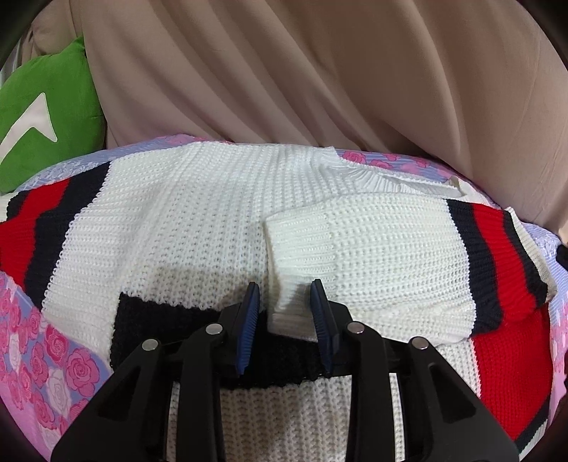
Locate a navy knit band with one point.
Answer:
[153, 327]

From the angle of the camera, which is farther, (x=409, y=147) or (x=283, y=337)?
(x=409, y=147)

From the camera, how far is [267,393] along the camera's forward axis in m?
0.090

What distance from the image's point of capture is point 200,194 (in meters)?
0.150

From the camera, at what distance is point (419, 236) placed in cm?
13.2

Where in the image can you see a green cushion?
(46,117)

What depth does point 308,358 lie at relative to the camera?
10.1 cm

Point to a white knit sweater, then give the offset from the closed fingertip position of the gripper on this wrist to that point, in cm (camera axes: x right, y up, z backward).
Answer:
(195, 213), offset (-6.0, 4.8, -1.0)

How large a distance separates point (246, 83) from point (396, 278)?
0.795 ft

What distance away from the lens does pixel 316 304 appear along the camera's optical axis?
10.1 cm

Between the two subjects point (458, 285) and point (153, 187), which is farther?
point (153, 187)

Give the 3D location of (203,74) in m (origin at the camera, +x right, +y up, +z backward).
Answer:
(-0.093, 0.185, -0.194)

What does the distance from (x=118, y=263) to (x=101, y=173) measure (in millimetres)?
102

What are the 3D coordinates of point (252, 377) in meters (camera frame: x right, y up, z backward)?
(-0.016, -0.074, -0.094)

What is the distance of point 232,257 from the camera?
0.416ft

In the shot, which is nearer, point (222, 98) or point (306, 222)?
point (306, 222)

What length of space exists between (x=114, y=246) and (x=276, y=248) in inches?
4.67

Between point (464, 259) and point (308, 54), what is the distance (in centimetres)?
23.7

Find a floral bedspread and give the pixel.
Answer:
(53,373)

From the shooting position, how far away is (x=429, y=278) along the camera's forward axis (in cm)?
12.4

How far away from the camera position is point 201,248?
12.8cm
